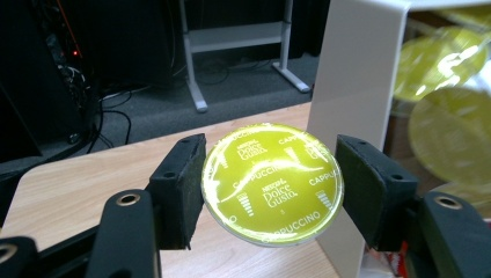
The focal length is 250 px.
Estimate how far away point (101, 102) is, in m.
1.651
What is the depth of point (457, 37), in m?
0.148
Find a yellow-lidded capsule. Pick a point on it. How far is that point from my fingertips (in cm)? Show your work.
Where the fingertips would meet: at (267, 155), depth ≈ 11.4 cm
Yellow-lidded capsule: at (272, 183), depth ≈ 8.8 cm
Forward = object depth - fingertip depth = 8.8 - 11.4 = -2.6 cm
Right of the fingertips ≈ 0.0 cm
Down from the fingertips ≈ 0.8 cm
Distance = sqrt(forward^2 + right^2 + down^2) = sqrt((-2.6)^2 + 0.0^2 + 0.8^2) = 2.7 cm
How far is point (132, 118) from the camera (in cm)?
154.0
